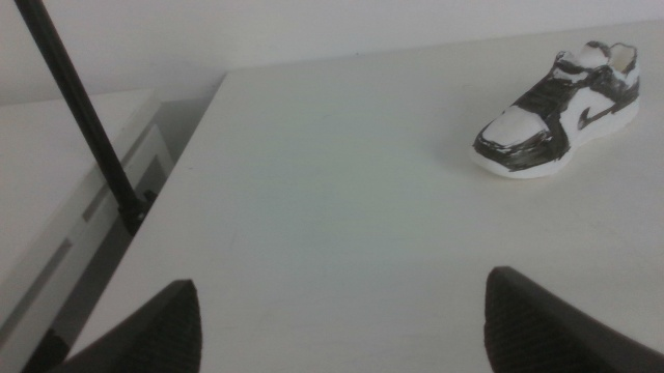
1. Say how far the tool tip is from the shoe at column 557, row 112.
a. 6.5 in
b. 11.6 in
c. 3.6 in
b.
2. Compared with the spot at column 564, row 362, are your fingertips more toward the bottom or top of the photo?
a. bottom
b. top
b.
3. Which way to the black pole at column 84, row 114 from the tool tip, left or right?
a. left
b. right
a.
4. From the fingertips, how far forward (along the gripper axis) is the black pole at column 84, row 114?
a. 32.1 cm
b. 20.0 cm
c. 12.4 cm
a.
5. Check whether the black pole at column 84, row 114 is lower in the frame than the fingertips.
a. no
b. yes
a.
